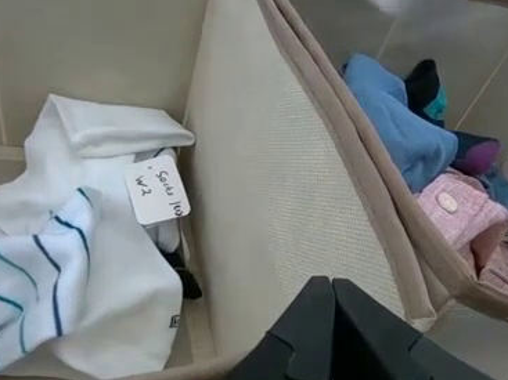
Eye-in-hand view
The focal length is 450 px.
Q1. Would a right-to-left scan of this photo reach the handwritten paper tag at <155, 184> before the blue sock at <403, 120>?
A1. no

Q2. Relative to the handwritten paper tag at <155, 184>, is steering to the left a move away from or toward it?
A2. toward

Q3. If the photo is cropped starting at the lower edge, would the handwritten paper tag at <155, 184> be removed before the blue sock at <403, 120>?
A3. yes

